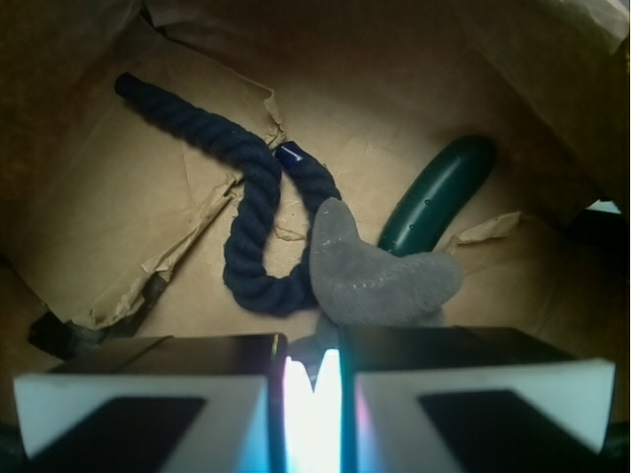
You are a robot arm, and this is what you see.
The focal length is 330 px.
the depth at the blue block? There isn't a blue block in this view.
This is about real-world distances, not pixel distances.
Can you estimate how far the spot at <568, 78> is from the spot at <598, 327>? distance from the spot at <598, 327> to the spot at <568, 78> is roughly 96 mm
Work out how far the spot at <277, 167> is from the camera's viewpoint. The range from the camera to the spot at <277, 167> is 144 mm.
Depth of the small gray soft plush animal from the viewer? In this image, the depth of the small gray soft plush animal is roughly 106 mm.
